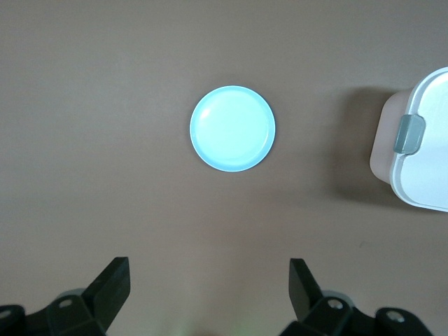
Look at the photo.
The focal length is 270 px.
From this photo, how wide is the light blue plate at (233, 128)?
about 0.189 meters
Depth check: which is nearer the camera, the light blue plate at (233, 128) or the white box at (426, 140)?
the white box
